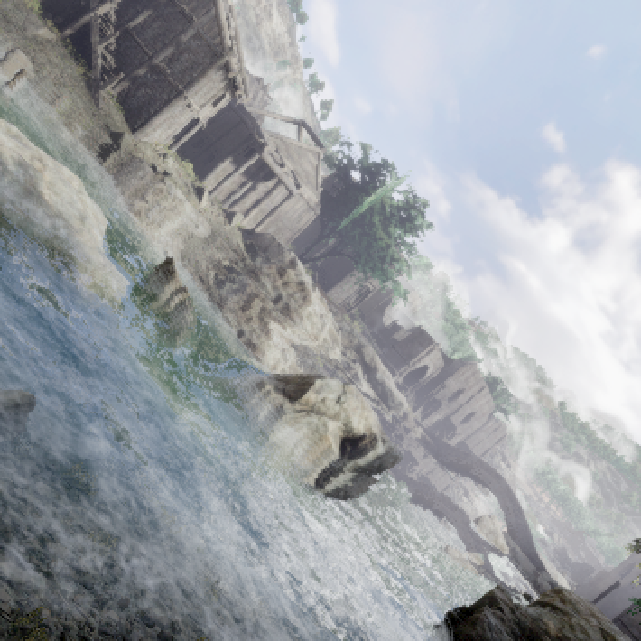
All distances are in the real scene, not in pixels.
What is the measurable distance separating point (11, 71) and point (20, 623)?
22763mm

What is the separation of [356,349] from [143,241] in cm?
2739

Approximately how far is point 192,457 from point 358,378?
104 ft

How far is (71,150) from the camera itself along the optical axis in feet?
73.7

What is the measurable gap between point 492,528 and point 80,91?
134 ft

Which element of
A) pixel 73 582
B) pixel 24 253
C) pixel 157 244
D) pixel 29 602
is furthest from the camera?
pixel 157 244

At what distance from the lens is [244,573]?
10.1m

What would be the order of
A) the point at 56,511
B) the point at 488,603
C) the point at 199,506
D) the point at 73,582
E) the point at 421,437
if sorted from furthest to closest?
1. the point at 421,437
2. the point at 488,603
3. the point at 199,506
4. the point at 56,511
5. the point at 73,582

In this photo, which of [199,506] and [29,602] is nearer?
[29,602]

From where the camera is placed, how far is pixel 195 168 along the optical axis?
39395mm

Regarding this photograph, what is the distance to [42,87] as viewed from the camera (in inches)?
923

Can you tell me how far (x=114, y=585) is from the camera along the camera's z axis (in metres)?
6.46

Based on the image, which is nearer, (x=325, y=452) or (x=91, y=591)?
(x=91, y=591)

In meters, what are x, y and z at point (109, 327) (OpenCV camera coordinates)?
(-5.13, 0.12, 13.89)

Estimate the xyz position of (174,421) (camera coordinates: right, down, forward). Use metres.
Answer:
(-3.58, 2.40, 14.17)

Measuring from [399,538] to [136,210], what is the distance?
1808cm

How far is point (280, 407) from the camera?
17.5 metres

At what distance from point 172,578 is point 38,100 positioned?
21.4 metres

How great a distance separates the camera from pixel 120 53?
2983 cm

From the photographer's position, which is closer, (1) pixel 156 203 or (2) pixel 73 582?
(2) pixel 73 582

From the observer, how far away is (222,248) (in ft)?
113

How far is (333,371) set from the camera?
43.9 metres

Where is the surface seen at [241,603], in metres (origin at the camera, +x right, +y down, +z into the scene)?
(-1.18, 4.11, 8.75)
